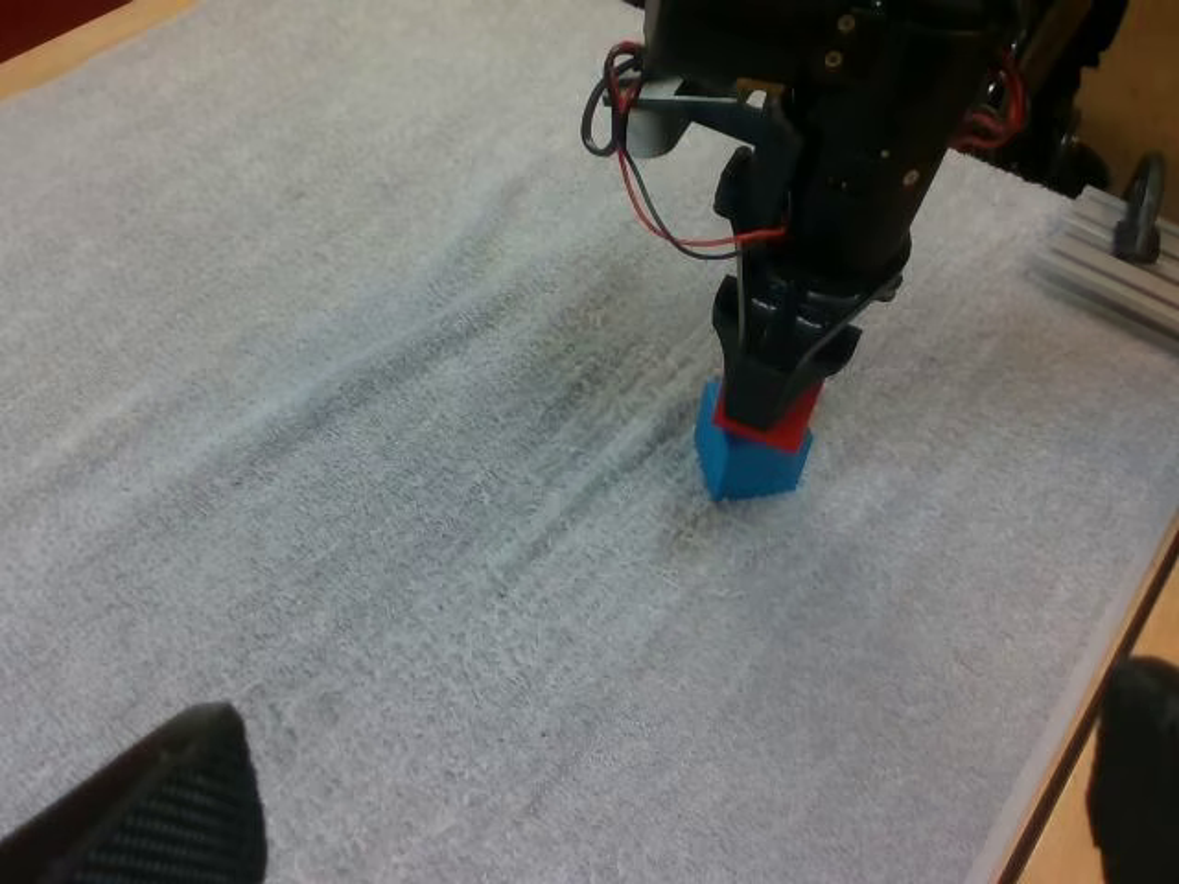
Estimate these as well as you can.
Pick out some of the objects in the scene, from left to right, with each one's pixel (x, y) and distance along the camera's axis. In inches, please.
1. gray towel: [349, 402]; 20.7 in
2. blue cube: [734, 466]; 19.3 in

